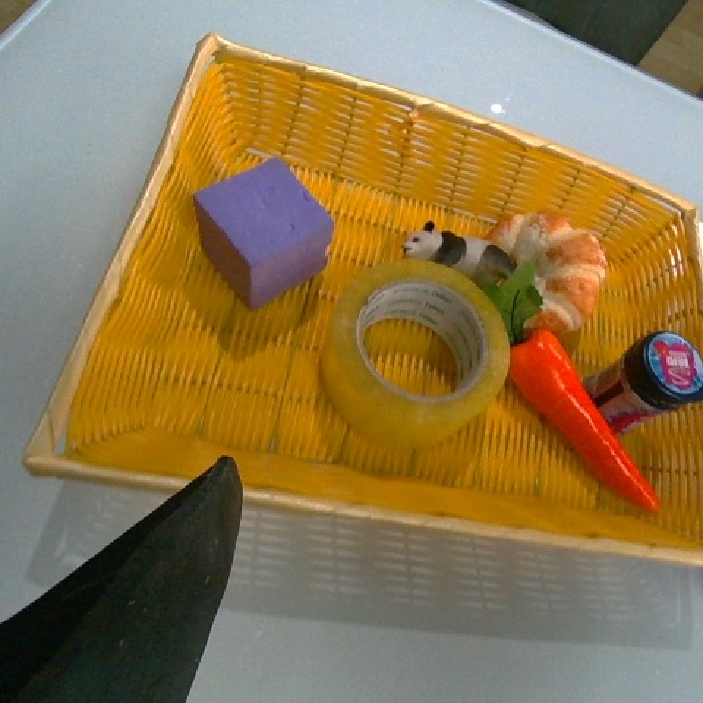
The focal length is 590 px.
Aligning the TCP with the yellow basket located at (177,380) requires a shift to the left.
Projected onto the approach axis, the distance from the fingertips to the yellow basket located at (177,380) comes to 21.2 cm.
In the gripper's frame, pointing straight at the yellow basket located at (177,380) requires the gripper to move down.
